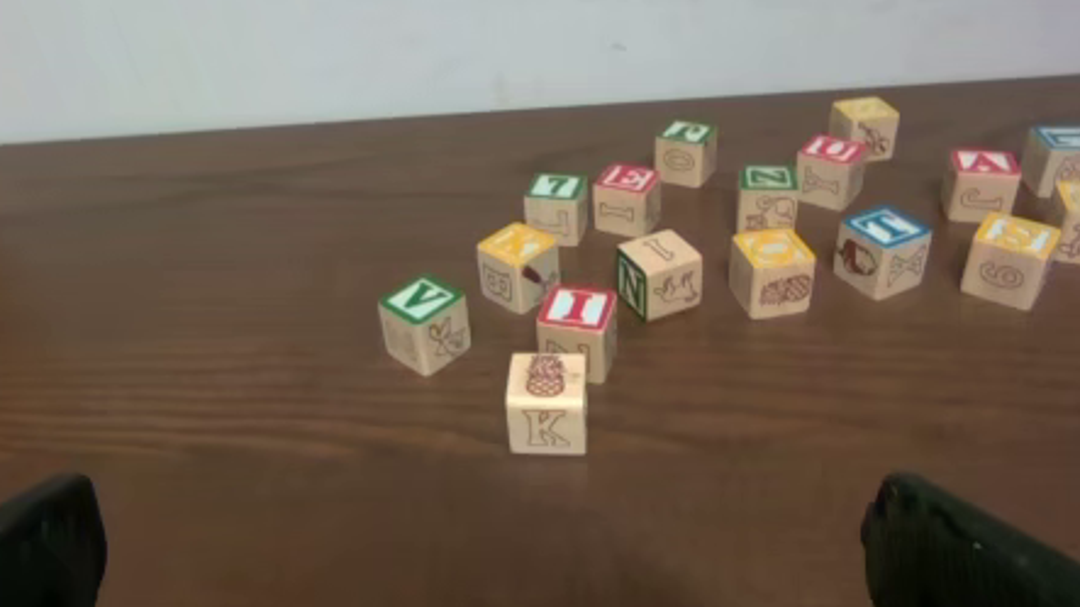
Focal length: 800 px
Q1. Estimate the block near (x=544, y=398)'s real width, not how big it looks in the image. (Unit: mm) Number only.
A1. 31

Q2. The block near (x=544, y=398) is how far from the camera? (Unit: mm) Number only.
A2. 303

